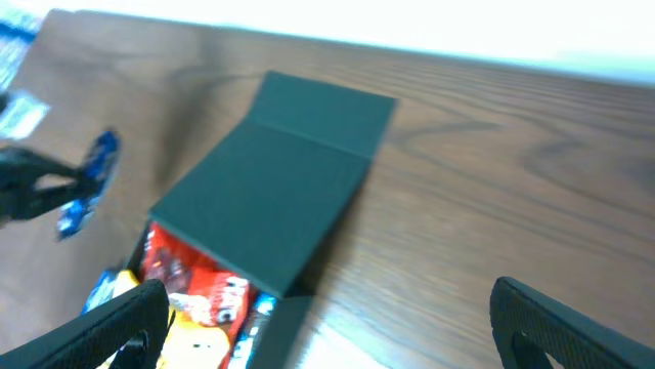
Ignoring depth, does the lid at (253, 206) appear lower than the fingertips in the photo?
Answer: No.
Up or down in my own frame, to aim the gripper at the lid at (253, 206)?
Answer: Down.
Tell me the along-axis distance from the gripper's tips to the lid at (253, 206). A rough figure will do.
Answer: Approx. 25 centimetres.
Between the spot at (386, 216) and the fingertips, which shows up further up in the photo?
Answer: The spot at (386, 216).
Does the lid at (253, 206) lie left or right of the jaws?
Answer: Left.
